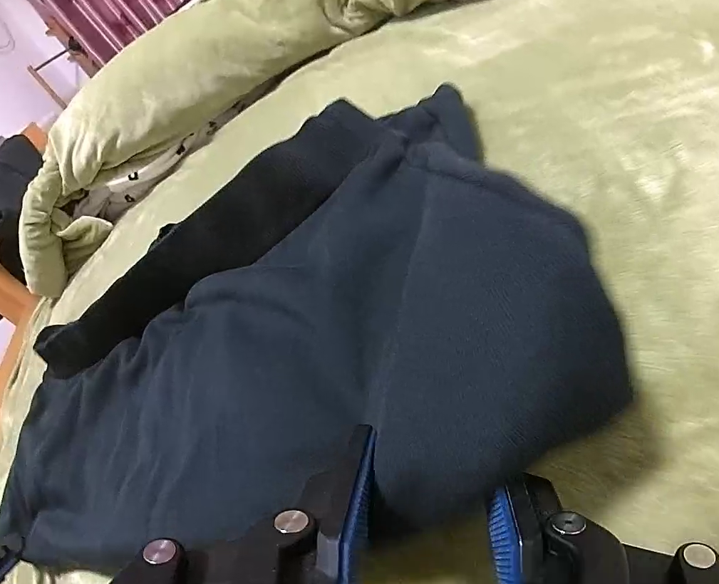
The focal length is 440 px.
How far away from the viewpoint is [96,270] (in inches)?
28.02

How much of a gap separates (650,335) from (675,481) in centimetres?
5.6

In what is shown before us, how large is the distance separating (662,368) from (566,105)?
191 mm

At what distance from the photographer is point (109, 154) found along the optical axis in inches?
27.37

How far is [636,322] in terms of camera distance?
14.0cm

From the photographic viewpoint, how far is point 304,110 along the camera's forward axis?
0.51m

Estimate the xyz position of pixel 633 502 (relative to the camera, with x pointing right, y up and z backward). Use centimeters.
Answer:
(8.5, -6.6, -10.7)

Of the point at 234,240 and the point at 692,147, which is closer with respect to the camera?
the point at 692,147

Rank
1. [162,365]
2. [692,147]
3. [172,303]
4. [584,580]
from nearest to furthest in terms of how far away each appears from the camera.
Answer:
[584,580]
[692,147]
[162,365]
[172,303]

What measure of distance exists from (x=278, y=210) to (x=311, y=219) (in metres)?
0.03

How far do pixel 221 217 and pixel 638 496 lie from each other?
26.8 cm

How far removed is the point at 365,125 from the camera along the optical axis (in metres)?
0.27

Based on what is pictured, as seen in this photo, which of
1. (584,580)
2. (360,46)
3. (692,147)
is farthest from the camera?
(360,46)

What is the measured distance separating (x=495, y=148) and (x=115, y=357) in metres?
0.31

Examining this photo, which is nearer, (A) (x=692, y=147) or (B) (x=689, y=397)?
(B) (x=689, y=397)

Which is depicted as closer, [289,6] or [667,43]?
[667,43]

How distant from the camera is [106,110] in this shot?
655 millimetres

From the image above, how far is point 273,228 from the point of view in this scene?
10.68 inches

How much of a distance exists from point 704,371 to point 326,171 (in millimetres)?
227

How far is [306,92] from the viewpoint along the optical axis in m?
0.55

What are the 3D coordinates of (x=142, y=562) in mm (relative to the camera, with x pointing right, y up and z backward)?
(-43, -48, -64)

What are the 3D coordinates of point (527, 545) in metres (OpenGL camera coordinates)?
(0.030, -0.047, -0.067)

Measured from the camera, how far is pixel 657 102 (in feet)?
0.66
